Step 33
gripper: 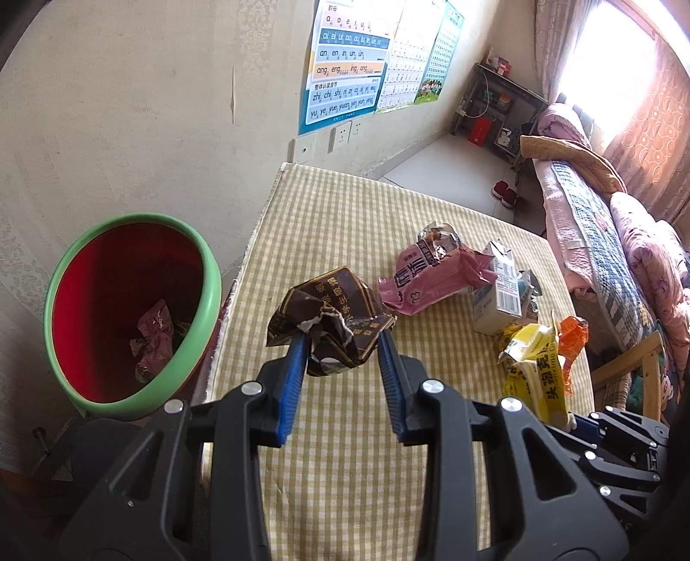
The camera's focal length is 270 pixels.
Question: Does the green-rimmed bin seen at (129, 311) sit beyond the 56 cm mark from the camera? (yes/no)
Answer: no

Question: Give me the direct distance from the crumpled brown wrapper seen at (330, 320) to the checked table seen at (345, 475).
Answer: 15.9 cm or so.

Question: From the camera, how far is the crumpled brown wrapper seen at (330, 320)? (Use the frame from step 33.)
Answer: Around 11.5 cm.

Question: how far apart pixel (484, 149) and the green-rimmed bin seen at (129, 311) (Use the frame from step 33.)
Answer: Looks like 257.4 cm.

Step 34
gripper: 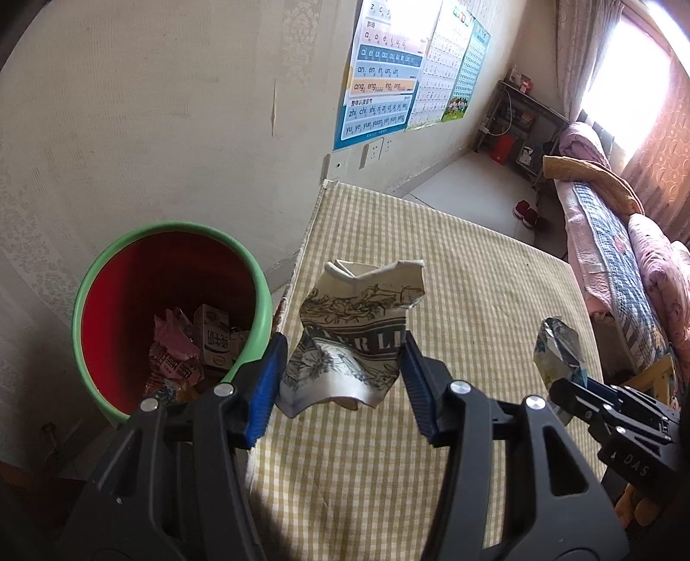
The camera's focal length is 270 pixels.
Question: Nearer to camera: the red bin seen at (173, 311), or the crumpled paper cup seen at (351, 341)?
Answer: The crumpled paper cup, it seems.

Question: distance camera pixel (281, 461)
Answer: Its depth is about 17.7 cm.

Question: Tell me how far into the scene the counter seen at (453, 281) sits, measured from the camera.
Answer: It's roughly 33.4 cm from the lens.

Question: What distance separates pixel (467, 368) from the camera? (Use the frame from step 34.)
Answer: Roughly 25.8 cm.

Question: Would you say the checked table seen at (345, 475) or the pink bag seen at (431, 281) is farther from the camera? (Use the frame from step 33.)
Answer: The pink bag sits farther back.

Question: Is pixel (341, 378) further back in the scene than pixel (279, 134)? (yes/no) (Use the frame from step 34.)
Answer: no

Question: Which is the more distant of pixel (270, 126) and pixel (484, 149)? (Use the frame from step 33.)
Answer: Pixel (484, 149) is the more distant one.

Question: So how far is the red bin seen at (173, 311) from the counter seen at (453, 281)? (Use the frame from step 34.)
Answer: ~42.8 cm

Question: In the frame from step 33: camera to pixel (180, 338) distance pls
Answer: Close to 36.8 cm.

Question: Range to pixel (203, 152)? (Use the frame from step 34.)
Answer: Somewhere near 34.9 cm.

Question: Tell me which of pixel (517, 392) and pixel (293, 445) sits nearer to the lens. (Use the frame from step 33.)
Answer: The nearer one is pixel (517, 392).

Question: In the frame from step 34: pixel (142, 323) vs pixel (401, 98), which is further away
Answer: Pixel (401, 98) is further.

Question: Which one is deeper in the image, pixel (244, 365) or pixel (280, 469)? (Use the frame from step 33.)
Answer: Probably pixel (244, 365).

